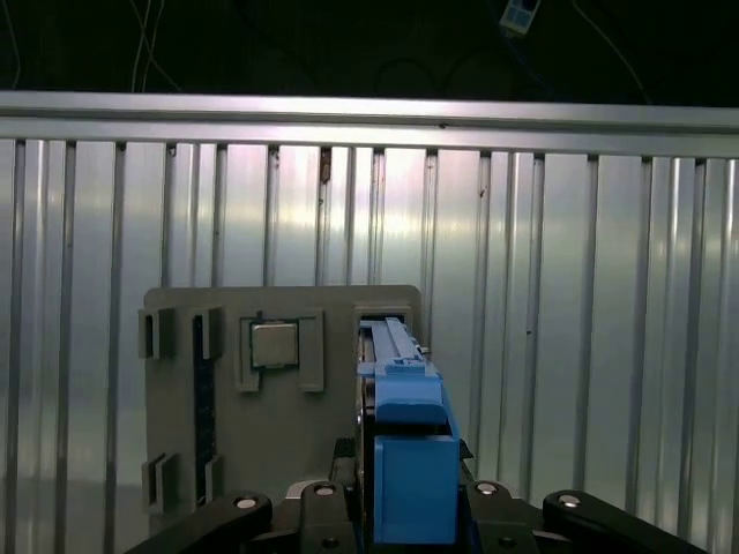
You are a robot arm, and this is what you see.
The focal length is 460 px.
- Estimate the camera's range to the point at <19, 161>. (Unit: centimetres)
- It's roughly 35.9 centimetres from the lens.
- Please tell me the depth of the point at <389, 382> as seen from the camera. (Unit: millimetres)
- Somewhere near 126 millimetres.
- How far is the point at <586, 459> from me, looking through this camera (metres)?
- About 0.342 metres from the camera.
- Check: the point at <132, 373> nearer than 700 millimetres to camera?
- Yes.
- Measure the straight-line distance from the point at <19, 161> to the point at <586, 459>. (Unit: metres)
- I get 0.497 metres.
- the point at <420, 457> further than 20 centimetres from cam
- No.
